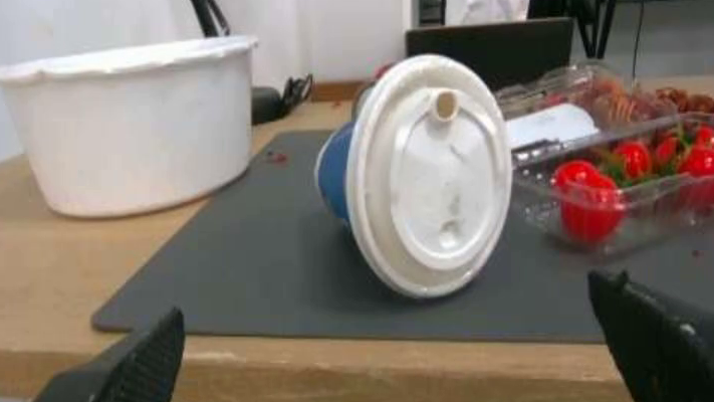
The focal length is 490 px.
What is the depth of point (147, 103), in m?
0.36
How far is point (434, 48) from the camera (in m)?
0.69
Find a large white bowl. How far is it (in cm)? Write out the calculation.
Location: (130, 131)
Edges: (24, 145), (250, 113)
Size in pixels = √((250 − 24)² + (145 − 113)²) = 228 px
Real size ≈ 17.9 cm
Depth = focal length × real size ÷ size in pixels = 490 × 17.9 ÷ 228 = 38.5 cm
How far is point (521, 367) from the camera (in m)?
0.20
